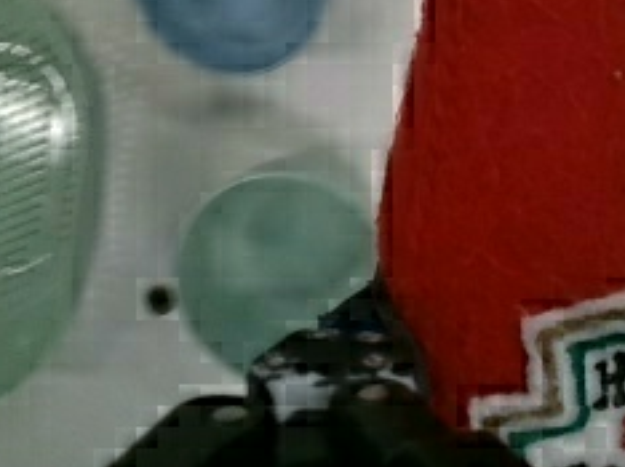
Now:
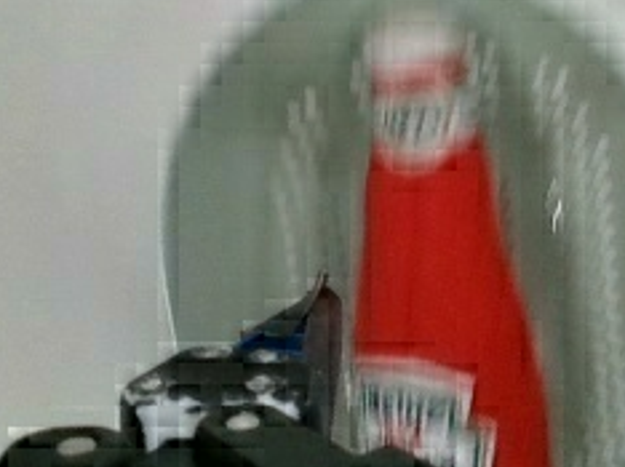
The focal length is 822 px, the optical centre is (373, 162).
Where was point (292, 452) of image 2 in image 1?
on the gripper
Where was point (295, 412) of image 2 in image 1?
on the gripper
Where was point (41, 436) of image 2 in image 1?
on the gripper
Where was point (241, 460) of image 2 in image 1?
on the gripper
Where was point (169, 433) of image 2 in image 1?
on the gripper
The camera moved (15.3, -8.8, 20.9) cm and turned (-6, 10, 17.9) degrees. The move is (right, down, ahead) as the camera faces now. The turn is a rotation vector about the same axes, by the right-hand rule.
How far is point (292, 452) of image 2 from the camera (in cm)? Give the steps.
Same point in image 1: it moves with the camera, so can't triangulate
Depth by eye ≈ 9.6 cm
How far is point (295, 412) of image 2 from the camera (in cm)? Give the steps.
Same point in image 1: it moves with the camera, so can't triangulate
Depth by eye ≈ 10.9 cm
